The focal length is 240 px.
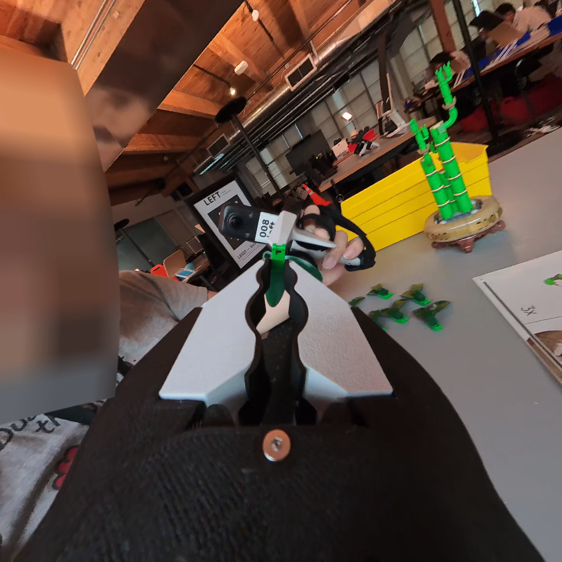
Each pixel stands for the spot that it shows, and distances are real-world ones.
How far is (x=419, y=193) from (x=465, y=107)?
4.532m

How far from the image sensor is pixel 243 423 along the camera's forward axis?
283 mm

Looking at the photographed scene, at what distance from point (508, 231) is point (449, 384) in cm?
27.7

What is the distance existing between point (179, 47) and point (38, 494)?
3364 mm

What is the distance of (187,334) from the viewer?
8.3 centimetres

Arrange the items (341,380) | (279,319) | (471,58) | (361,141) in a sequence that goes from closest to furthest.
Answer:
(341,380), (279,319), (361,141), (471,58)

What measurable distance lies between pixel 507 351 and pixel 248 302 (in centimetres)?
26.4

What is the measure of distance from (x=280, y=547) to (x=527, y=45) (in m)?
3.810

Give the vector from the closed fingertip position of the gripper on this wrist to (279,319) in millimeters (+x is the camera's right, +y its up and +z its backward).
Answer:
(-1, -88, -311)

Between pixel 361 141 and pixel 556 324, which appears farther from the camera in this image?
pixel 361 141

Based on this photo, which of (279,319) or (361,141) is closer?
(279,319)

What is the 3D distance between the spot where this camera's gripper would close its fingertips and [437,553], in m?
0.131

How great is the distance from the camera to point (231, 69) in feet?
16.245

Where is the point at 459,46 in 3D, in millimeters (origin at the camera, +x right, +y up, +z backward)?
(3754, 4923, -4954)

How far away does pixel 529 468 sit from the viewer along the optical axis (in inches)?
6.16

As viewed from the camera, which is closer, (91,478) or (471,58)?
(91,478)

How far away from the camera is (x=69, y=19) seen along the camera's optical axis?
95.16 inches

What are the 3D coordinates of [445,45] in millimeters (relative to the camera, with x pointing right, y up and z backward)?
(3352, 4808, -4808)

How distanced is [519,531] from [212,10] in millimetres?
3320

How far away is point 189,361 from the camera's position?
0.073 meters

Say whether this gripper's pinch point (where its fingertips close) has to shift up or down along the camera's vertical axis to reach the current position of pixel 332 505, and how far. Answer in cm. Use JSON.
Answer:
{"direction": "down", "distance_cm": 5.3}

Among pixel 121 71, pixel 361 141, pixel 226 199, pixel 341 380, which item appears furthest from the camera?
pixel 121 71

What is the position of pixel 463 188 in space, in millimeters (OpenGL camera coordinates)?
(266, 135, -345)

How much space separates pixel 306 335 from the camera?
82 millimetres

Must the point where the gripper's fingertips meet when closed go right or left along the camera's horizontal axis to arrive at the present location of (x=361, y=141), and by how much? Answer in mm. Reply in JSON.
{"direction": "right", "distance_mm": 619}

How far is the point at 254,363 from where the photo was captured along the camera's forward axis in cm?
7.2

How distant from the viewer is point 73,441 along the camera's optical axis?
10.43 inches
